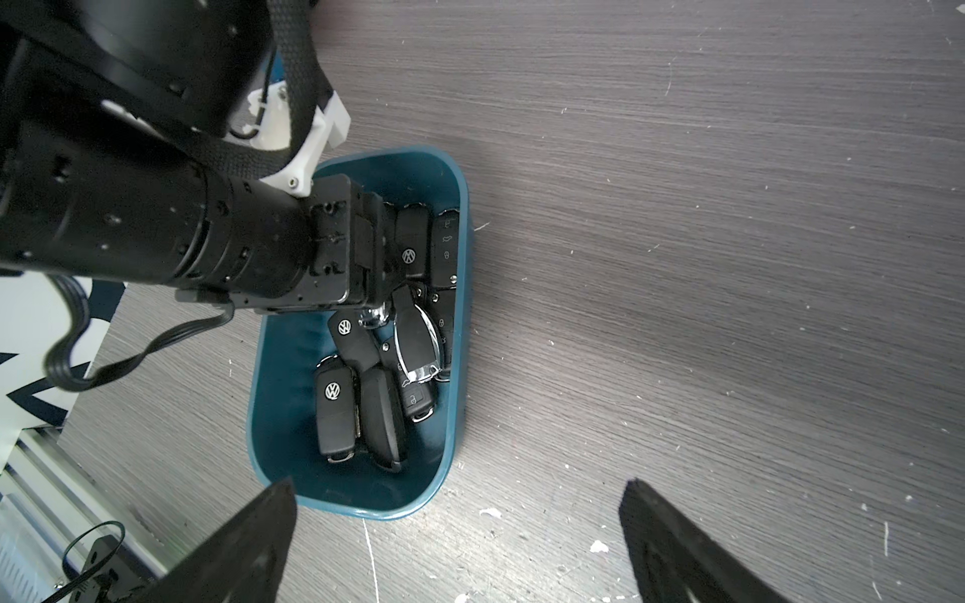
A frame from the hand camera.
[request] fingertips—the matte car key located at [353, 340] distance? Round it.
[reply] 9 inches
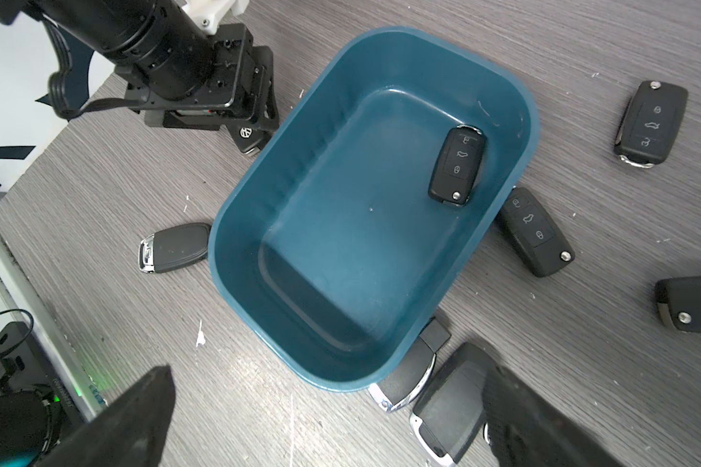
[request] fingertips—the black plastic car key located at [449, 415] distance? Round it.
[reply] 7 inches
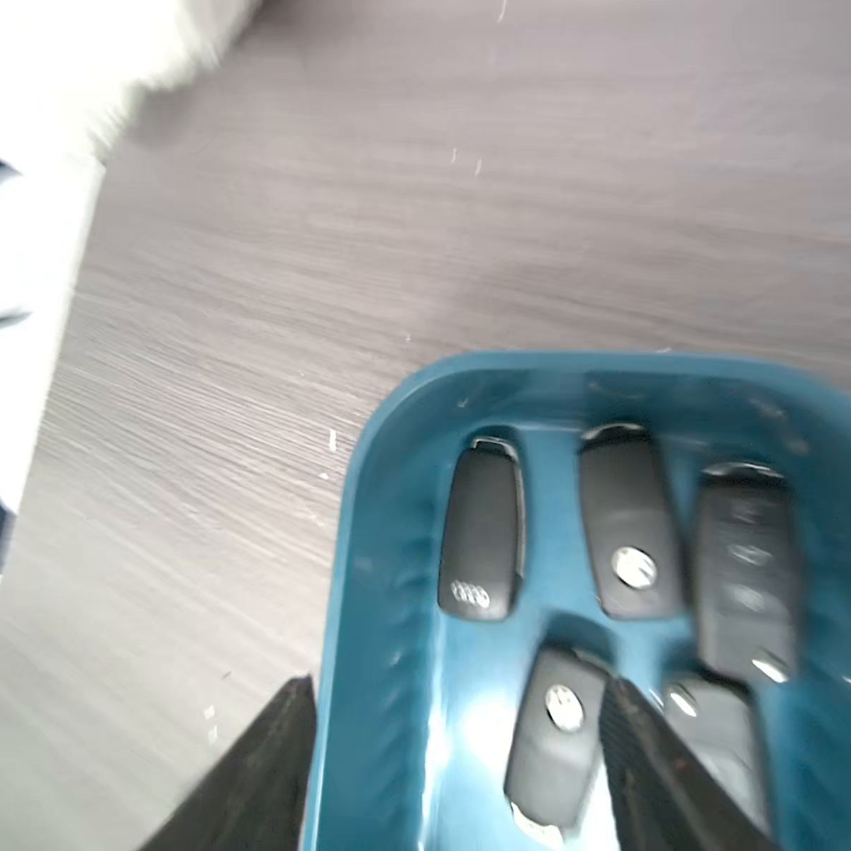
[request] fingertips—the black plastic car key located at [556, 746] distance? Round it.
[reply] 4 inches
